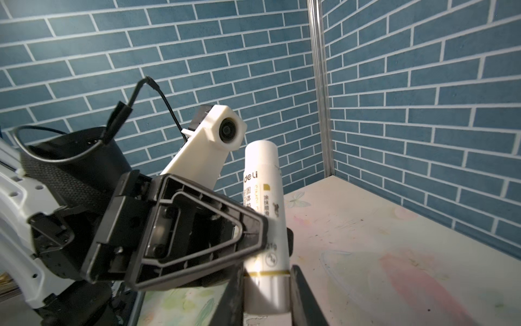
measured fingertip distance to the white glue stick:
0.011 m
